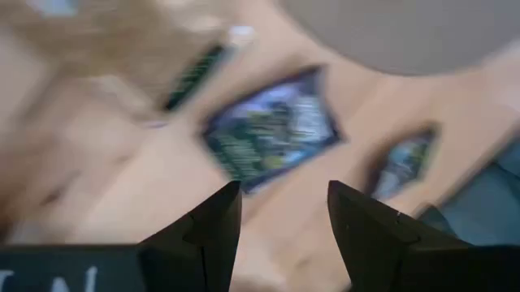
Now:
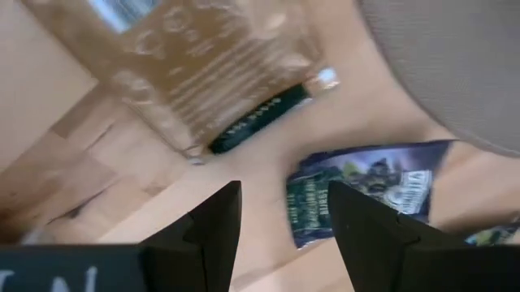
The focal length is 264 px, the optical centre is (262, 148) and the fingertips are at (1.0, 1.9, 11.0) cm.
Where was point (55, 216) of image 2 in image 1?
[40, 201]
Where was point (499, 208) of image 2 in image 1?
[416, 121]
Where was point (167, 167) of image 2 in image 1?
[130, 134]
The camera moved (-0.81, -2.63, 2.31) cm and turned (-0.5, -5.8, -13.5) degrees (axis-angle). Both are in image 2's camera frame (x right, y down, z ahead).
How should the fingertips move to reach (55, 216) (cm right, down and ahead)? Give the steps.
Same point in image 1: (40, 201)
Lens distortion: small
Without the rotation = (40, 201) rotated by (0.5, 5.8, 13.5) degrees = (77, 149)
Disparity in y = 149 - 216 = -67 px
Pixels from centre = 149 - 148 = 1 px
Depth = (focal length * move down - pixels from centre * move ahead) / disparity = (264 * (-2.63) - 1 * 2.31) / (-67) = (-694.32 - 2.31) / (-67) = -696.63 / (-67) = 10.4 cm
Right of the camera = (x - centre x) * depth / focal length = (55 - 262) * 10.4 / 264 = -8.2 cm
Down from the camera = (y - centre y) * depth / focal length = (216 - 148) * 10.4 / 264 = 2.7 cm
Offset = (right, down, depth) - fingertips = (-8.2, 2.7, 10.4) - (1.0, 1.9, 11.0) = (-9.2, 0.8, -0.6) cm
Between the fingers? no
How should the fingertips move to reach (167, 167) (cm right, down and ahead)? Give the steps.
Same point in image 1: (130, 134)
Lens distortion: small
Without the rotation = (130, 134) rotated by (0.5, 5.8, 13.5) degrees = (168, 106)
Disparity in y = 106 - 167 = -61 px
Pixels from centre = 106 - 148 = -42 px
Depth = (focal length * move down - pixels from centre * move ahead) / disparity = (264 * (-2.63) - (-42) * 2.31) / (-61) = (-694.32 - (-97.02)) / (-61) = -597.3 / (-61) = 9.8 cm
Right of the camera = (x - centre x) * depth / focal length = (167 - 262) * 9.8 / 264 = -3.5 cm
Down from the camera = (y - centre y) * depth / focal length = (167 - 148) * 9.8 / 264 = 0.7 cm
Offset = (right, down, depth) - fingertips = (-3.5, 0.7, 9.8) - (1.0, 1.9, 11.0) = (-4.5, -1.2, -1.2) cm
Between the fingers? maybe
